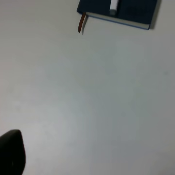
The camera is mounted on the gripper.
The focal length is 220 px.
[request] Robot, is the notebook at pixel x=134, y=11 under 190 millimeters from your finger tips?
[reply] No
